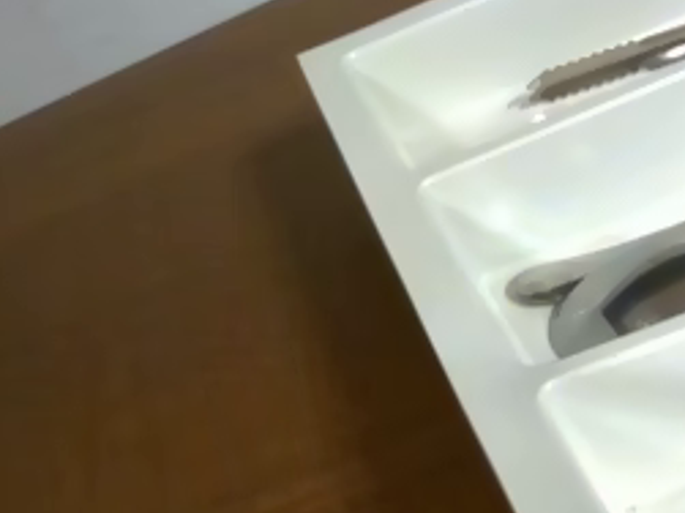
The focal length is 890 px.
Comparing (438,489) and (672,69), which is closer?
(438,489)

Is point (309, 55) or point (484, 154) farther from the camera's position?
point (309, 55)

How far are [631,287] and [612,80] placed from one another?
127mm

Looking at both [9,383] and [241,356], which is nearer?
[241,356]

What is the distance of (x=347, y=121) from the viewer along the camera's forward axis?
0.346m

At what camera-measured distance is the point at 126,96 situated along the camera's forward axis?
55.2cm

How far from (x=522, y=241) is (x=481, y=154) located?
0.036m

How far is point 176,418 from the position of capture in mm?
330

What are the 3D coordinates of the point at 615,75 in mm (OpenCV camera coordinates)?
(113, -76, 397)

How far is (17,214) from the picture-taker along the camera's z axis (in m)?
0.485

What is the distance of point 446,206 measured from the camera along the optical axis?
12.40 inches

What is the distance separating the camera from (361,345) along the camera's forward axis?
13.00 inches

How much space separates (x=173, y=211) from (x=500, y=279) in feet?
0.590

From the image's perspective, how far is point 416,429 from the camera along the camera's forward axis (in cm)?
29.4

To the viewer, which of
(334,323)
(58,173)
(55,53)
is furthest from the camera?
(55,53)

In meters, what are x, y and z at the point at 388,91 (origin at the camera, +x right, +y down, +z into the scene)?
(0.019, -0.071, 0.395)

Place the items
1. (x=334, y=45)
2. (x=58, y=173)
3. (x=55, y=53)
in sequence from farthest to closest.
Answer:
(x=55, y=53)
(x=58, y=173)
(x=334, y=45)

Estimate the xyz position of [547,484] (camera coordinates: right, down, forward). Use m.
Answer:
(0.046, 0.052, 0.209)

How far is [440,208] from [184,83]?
0.279 metres

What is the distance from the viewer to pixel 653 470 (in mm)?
250

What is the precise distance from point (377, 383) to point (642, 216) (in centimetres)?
11.1

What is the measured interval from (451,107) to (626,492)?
205 mm

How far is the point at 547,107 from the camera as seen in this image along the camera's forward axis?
15.62 inches
